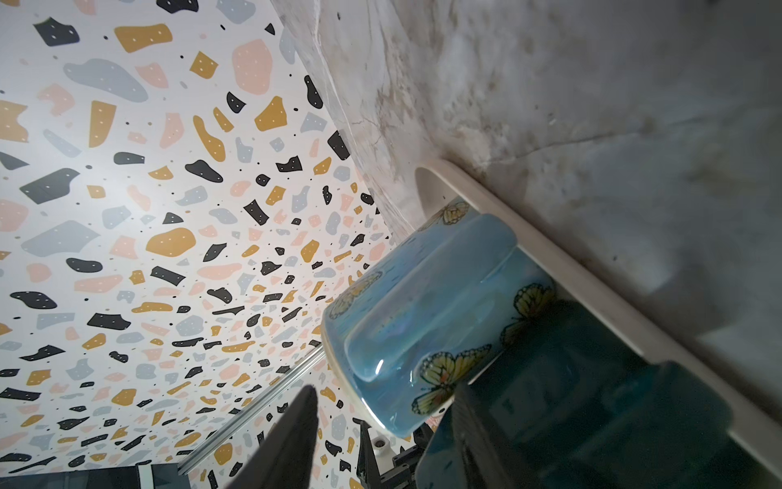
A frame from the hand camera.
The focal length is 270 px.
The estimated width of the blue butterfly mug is 10 centimeters.
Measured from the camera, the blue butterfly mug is 10 centimeters away.
